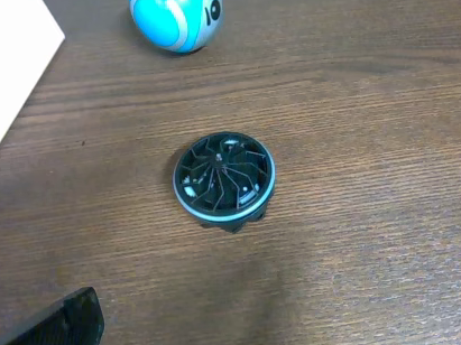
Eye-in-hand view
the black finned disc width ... 5.2 cm
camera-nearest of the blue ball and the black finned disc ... the black finned disc
